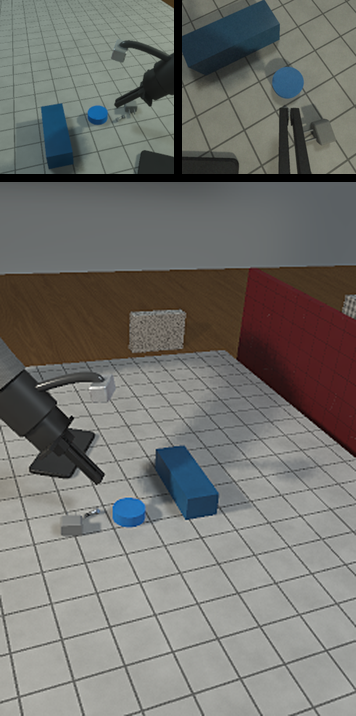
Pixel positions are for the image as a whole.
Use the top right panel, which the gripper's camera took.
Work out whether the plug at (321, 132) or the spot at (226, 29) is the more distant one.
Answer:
The spot at (226, 29).
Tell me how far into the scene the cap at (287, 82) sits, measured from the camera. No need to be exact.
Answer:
Roughly 17 centimeters.
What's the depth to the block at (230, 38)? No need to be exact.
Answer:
Roughly 17 centimeters.
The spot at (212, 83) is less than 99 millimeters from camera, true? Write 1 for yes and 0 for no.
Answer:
0
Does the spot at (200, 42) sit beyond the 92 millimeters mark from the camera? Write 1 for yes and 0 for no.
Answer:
1
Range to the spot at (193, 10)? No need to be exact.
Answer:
Roughly 24 centimeters.
